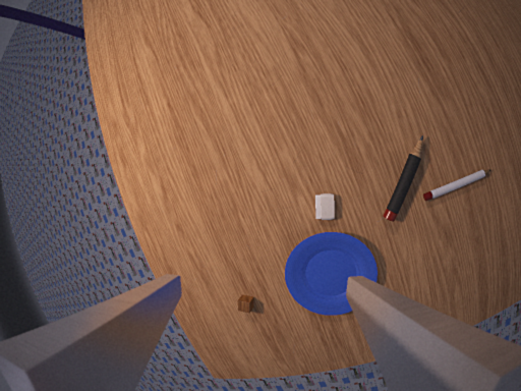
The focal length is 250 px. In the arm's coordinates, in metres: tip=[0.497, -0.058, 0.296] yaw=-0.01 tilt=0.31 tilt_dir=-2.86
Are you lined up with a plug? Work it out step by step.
Plug: at (325, 207)
Going straight down, the gripper lands at: (316, 203)
Error right in the image ≈ 0.013 m
Error up in the image ≈ -0.005 m
Image right, in the arm's axes = (cos(yaw), sin(yaw)) = (cos(-0.01), sin(-0.01)) = (1.000, -0.010)
Image up, in the arm's axes = (-sin(yaw), cos(yaw)) = (0.010, 1.000)
Move = error right × image right + error up × image up = 0.013 × (1.000, -0.010) + (-0.005) × (0.010, 1.000) = (0.013, -0.005) m
New position = tip + move = (0.497, -0.058) + (0.013, -0.005) = (0.510, -0.063) m
Distance to move = √(0.013² + (-0.005)²) = 0.014 m
Lined up (within 0.02 m)? 0.014 < 0.02, so yes
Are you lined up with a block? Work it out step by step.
Block: at (245, 303)
Going straight down, the gripper lands at: (316, 203)
Error right in the image ≈ -0.104 m
Error up in the image ≈ -0.178 m
Image right, in the arm's axes = (cos(yaw), sin(yaw)) = (cos(-0.01), sin(-0.01)) = (1.000, -0.010)
Image up, in the arm's axes = (-sin(yaw), cos(yaw)) = (0.010, 1.000)
Move = error right × image right + error up × image up = -0.104 × (1.000, -0.010) + (-0.178) × (0.010, 1.000) = (-0.106, -0.177) m
New position = tip + move = (0.497, -0.058) + (-0.106, -0.177) = (0.391, -0.235) m
Distance to move = √((-0.106)² + (-0.177)²) = 0.206 m
Lined up (within 0.02 m)? 0.206 ≥ 0.02, so no
